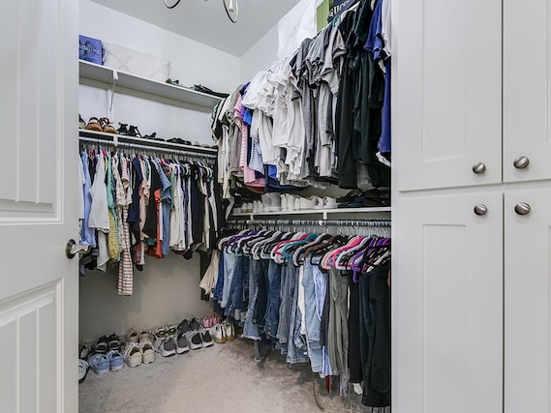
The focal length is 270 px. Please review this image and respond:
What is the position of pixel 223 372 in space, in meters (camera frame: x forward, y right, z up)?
(1.88, -0.36, -1.14)

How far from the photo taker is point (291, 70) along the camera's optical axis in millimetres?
1513

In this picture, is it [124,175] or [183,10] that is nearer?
[124,175]

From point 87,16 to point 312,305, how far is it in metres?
2.78

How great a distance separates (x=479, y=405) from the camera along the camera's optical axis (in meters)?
0.76

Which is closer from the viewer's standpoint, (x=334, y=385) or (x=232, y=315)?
(x=334, y=385)

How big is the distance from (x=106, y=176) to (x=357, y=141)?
5.52 ft

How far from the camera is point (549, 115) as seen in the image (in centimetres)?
66

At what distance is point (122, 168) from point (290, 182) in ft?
3.98

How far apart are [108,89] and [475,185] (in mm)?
2649

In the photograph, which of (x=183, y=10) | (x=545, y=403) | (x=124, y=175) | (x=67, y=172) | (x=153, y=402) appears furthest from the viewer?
(x=183, y=10)

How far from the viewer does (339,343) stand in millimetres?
1322

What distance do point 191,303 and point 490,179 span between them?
259 centimetres

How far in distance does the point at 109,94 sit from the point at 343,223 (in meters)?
2.17

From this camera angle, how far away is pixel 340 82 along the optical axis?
1272mm

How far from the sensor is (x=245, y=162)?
192cm

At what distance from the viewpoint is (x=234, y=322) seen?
8.05 feet

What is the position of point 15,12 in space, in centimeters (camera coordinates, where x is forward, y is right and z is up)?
(65, -60, 45)

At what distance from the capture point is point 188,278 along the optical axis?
2.66 meters

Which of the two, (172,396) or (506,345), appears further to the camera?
(172,396)

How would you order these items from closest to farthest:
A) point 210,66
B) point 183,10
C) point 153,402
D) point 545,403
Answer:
point 545,403, point 153,402, point 183,10, point 210,66

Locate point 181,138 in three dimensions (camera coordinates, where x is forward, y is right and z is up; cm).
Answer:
(264, -89, 65)

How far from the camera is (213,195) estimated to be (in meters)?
2.32
